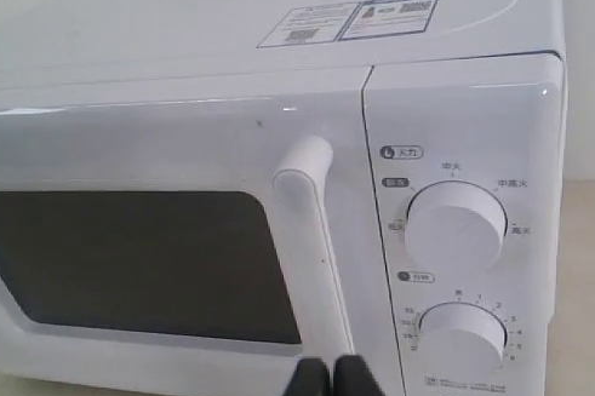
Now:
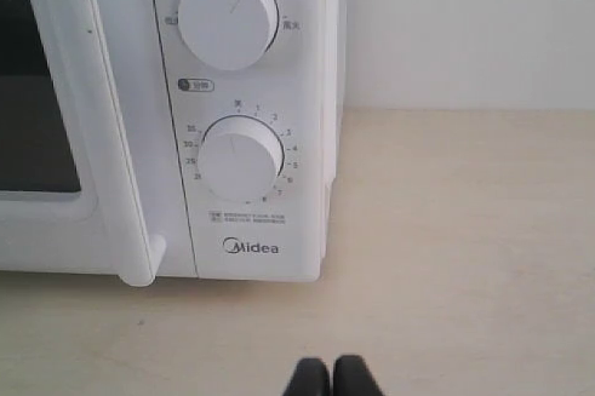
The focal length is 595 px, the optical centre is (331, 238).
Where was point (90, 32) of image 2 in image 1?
[323, 261]
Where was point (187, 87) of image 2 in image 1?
[407, 278]
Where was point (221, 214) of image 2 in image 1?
[436, 380]
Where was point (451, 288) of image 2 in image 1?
out of view
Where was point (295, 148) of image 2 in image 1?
[519, 332]
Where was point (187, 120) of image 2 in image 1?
[405, 304]
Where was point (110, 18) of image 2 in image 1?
[336, 224]
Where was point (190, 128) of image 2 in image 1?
[408, 311]
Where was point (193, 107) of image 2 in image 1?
[412, 294]
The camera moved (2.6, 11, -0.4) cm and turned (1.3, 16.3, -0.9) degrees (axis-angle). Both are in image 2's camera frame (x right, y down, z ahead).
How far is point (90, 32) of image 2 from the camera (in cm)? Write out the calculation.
In image 1: (323, 261)
Lens distortion: small
Without the rotation = (323, 261) rotated by (-1.3, -16.3, 0.9) degrees = (148, 274)
Parallax in y = 274 - 32 = 242 px
Pixels from centre = 274 - 238 = 36 px
Depth = (focal length * move down - pixels from centre * move ahead) / parallax = (595 * 11 - 36 * (-0.4)) / 242 = (6545 - (-14.4)) / 242 = 6559.4 / 242 = 27.1 cm
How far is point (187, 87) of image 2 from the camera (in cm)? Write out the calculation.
In image 1: (407, 278)
Lens distortion: small
Without the rotation = (407, 278) rotated by (-1.3, -16.3, 0.9) degrees = (236, 292)
Parallax in y = 292 - 87 = 205 px
Pixels from centre = 292 - 238 = 54 px
Depth = (focal length * move down - pixels from centre * move ahead) / parallax = (595 * 11 - 54 * (-0.4)) / 205 = (6545 - (-21.6)) / 205 = 6566.6 / 205 = 32.0 cm
